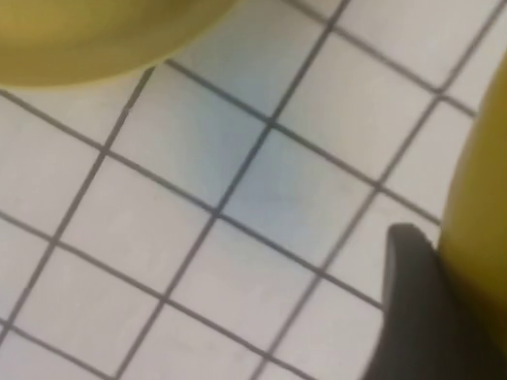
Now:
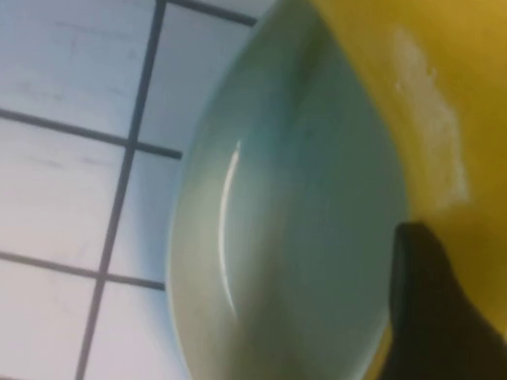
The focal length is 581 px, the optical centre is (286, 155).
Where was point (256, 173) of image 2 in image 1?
out of view
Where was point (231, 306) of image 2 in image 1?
out of view
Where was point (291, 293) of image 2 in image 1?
out of view
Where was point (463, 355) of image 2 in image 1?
on the gripper
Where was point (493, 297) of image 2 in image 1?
out of view
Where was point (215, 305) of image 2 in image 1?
out of view
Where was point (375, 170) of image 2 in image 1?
out of view
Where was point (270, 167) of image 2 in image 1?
out of view
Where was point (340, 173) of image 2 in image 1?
out of view
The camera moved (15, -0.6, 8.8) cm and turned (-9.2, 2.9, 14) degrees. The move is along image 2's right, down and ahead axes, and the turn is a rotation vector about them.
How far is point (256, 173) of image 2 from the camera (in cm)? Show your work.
In image 1: out of view, so can't triangulate
Depth ≈ 15.8 cm
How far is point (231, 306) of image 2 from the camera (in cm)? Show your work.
In image 1: out of view, so can't triangulate
Depth ≈ 16.6 cm
